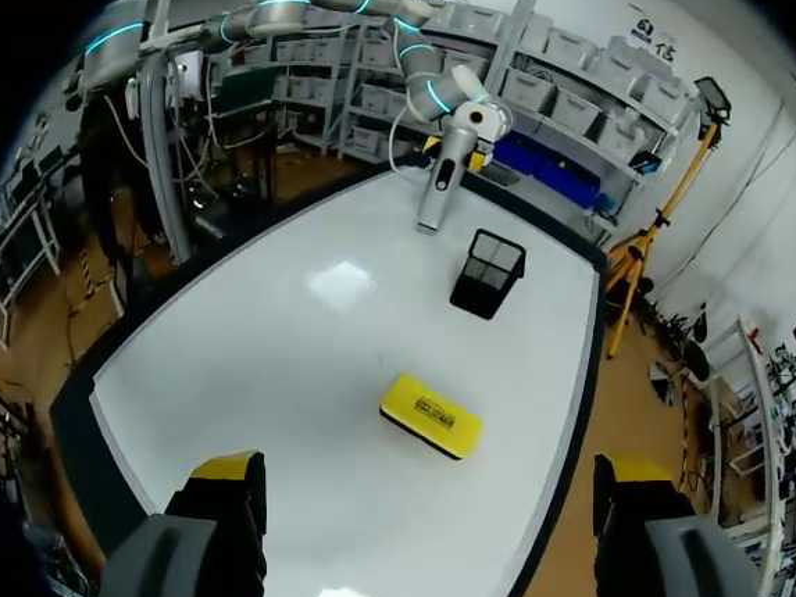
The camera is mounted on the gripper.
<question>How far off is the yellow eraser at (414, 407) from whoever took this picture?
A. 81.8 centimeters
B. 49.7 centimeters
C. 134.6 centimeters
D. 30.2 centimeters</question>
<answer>D</answer>
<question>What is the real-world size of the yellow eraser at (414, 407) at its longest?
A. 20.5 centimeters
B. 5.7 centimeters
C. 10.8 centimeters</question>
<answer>C</answer>
